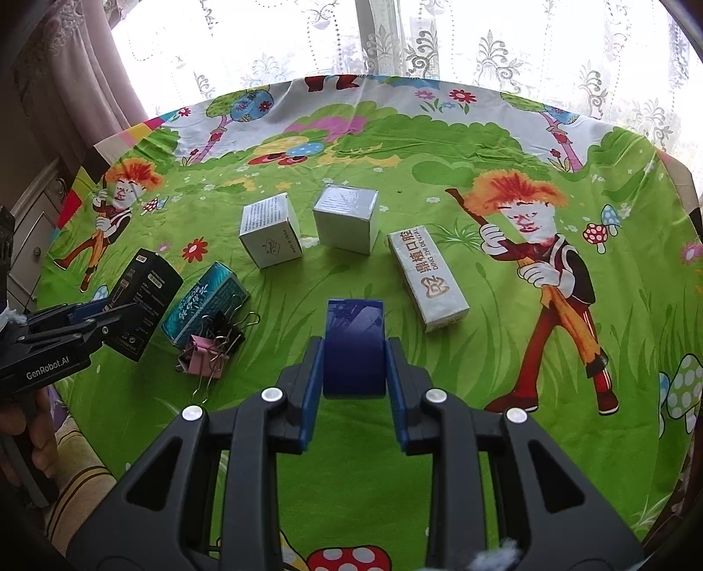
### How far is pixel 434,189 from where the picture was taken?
About 25.8 cm.

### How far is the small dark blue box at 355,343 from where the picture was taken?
About 11.6 cm.

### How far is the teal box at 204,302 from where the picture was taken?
About 16.5 cm.

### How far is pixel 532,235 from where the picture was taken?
About 20.8 cm.

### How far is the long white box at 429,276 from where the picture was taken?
About 17.6 cm.

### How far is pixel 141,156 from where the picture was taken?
About 36.0 cm.

